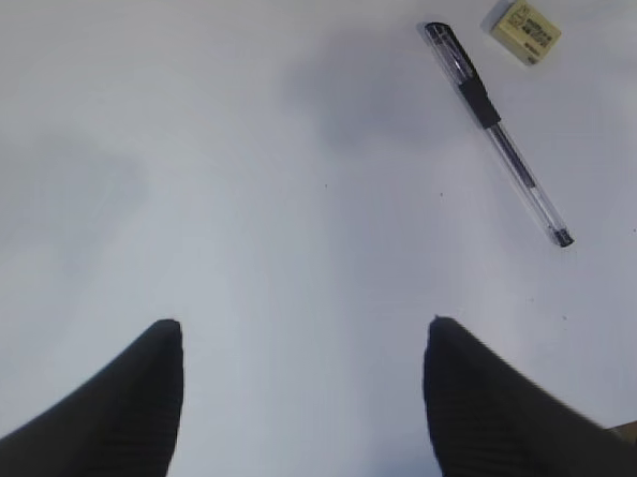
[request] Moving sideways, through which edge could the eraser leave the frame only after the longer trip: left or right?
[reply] left
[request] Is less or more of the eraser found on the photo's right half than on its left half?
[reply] more
